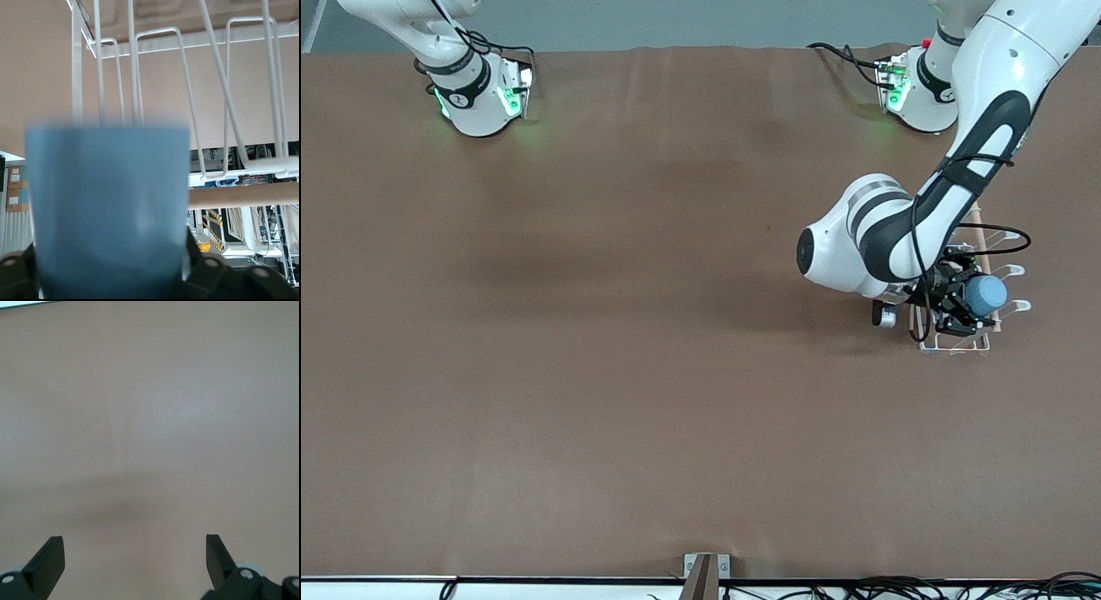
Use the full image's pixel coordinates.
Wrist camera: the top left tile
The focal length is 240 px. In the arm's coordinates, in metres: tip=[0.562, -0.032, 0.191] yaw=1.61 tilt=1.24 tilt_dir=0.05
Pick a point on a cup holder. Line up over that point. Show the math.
Cup holder: at (255, 165)
Going straight down, the gripper lands at: (111, 6)
Offset right in the picture ≈ 0.074 m
Offset up in the picture ≈ 0.053 m (measured in the arm's xy plane; from this camera angle, the point appears below the landing spot)
Picture right, in the arm's axes = (cos(yaw), sin(yaw)) = (cos(1.61), sin(1.61)) = (-0.039, 0.999)
Picture up, in the arm's axes = (-sin(yaw), cos(yaw)) = (-0.999, -0.039)
Move = offset right · picture right + offset up · picture up = 0.074 · (-0.039, 0.999) + 0.053 · (-0.999, -0.039) = (-0.056, 0.072) m
New position = tip + move = (0.562, -0.032) + (-0.056, 0.072) = (0.506, 0.040) m
Length of the move = √((-0.056)² + 0.072²) = 0.091 m
Already lined up (within 0.02 m)? 0.091 ≥ 0.02, so no
